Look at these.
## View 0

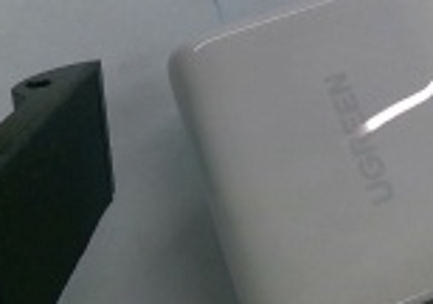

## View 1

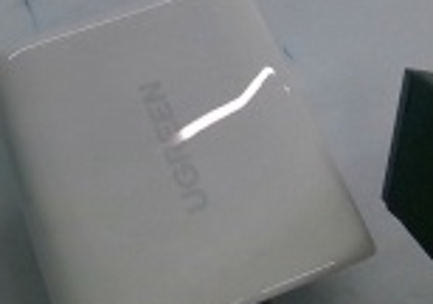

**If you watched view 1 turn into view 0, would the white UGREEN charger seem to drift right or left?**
Right.

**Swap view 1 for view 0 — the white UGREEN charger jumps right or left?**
Right.

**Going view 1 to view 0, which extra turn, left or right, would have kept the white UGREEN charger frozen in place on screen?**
Right.

